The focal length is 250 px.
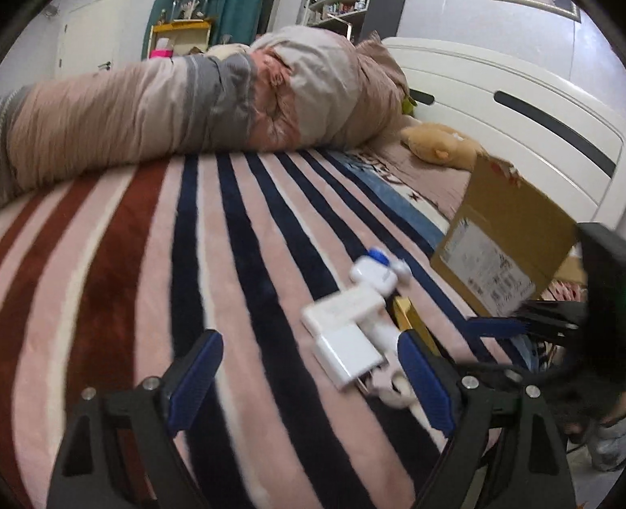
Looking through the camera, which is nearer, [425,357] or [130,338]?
[425,357]

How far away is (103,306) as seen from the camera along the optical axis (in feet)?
0.555

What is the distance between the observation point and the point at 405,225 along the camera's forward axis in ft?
1.339

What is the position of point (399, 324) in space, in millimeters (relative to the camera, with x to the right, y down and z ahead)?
(90, 72, 238)

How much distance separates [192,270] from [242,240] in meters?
0.075

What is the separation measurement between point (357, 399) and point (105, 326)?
226 mm

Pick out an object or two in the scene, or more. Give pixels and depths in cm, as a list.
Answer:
- cardboard box (510, 237): 21.2 cm
- blue cap (378, 255): 28.8 cm

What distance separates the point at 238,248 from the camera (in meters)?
0.276

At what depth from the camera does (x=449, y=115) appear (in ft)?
2.644

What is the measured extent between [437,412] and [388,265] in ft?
0.749

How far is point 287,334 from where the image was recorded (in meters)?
0.205

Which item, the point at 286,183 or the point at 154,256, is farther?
the point at 286,183

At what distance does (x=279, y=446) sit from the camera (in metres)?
0.128

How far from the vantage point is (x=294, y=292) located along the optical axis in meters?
0.244

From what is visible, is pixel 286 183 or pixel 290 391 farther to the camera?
pixel 286 183

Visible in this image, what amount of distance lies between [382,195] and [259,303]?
1.220ft

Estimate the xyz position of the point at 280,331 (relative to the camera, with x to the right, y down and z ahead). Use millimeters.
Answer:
(-28, 66, 205)

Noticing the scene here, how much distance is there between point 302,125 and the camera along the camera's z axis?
1.738 ft
